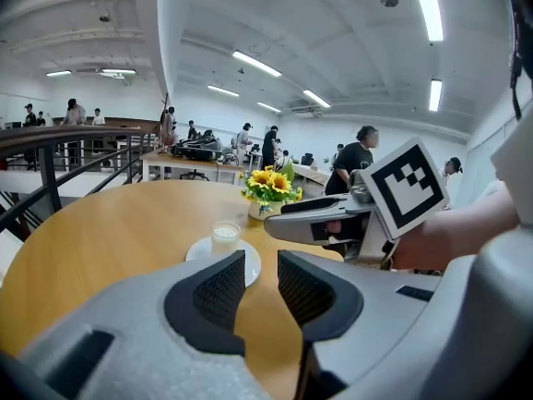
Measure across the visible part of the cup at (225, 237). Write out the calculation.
True span ≈ 5.2 cm
Opposite edges: (211, 237), (239, 237)
Span in the image = 239 - 211 = 28 px
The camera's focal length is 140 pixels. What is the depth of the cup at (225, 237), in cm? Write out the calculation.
Depth = focal length * true span / span in the image = 140 * 5.2 / 28 = 26.0 cm
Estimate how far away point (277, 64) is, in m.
3.433
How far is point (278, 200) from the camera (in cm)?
45.0
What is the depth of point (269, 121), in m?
6.896
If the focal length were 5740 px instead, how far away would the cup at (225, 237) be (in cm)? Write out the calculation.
Depth = focal length * true span / span in the image = 5740 * 5.2 / 28 = 1066.0 cm
